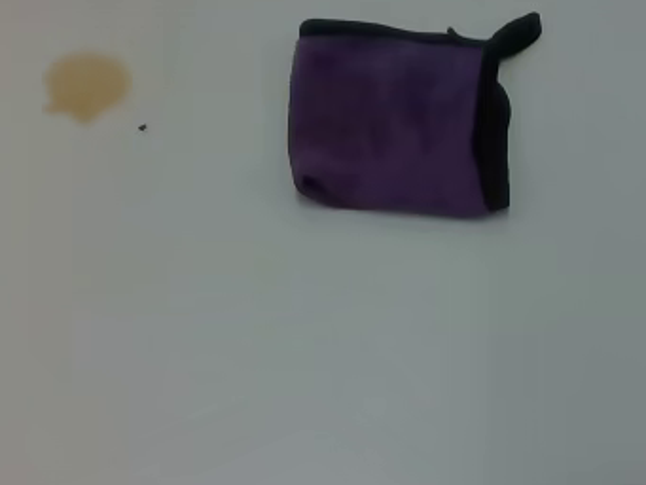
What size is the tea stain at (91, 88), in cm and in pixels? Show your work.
Actual size ≈ 4.1 cm
Opposite edges: (48, 88), (127, 88)
Size in the image = 127 − 48 = 79 px
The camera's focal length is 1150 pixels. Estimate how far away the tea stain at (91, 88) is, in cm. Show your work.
Depth = focal length × actual size ÷ size in the image = 1150 × 4.1 ÷ 79 = 59.7 cm
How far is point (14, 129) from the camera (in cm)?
58.7
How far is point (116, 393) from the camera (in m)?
0.516
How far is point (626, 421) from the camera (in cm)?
51.5
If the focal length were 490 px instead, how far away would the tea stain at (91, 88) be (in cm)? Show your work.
Depth = focal length × actual size ÷ size in the image = 490 × 4.1 ÷ 79 = 25.4 cm
